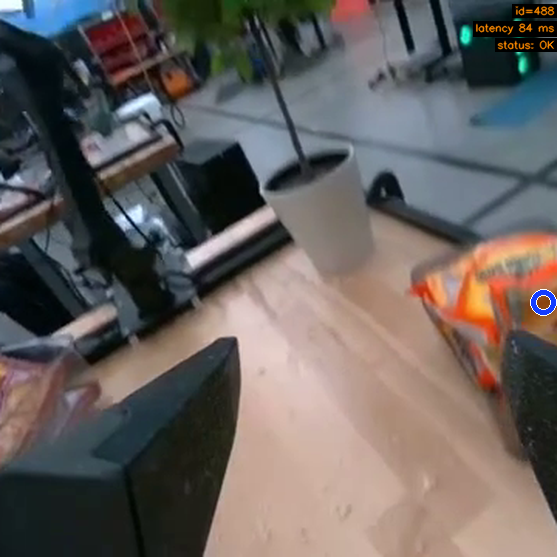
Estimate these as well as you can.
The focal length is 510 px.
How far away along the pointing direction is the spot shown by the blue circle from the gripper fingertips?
roughly 18.3 cm

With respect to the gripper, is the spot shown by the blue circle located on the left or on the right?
right

